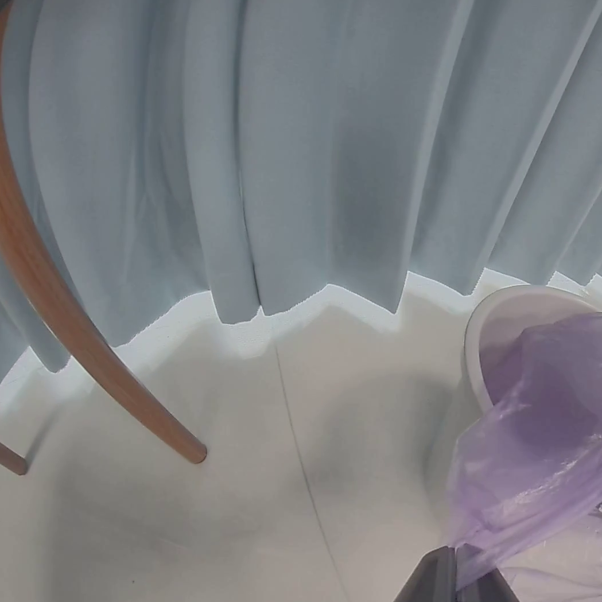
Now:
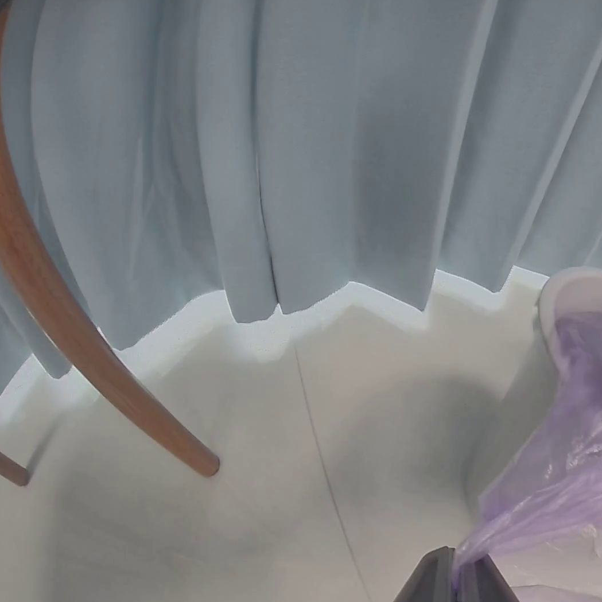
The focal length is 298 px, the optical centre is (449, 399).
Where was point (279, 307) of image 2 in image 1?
[261, 309]
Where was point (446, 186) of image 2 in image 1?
[415, 199]
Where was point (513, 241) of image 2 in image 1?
[483, 246]
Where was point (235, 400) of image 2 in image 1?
[220, 395]
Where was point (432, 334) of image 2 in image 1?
[404, 333]
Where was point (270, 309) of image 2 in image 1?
[252, 311]
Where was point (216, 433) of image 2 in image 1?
[202, 425]
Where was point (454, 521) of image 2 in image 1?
[415, 507]
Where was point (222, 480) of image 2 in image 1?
[209, 468]
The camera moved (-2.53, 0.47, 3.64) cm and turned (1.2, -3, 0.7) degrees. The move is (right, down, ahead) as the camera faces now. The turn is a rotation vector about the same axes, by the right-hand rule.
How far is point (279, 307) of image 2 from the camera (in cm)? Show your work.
Match in image 1: (261, 309)
Lens distortion: too large to triangulate
Depth by eye: about 37.2 cm
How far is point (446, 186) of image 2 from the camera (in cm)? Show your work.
Match in image 1: (415, 199)
Lens distortion: too large to triangulate
Depth by eye: about 31.0 cm
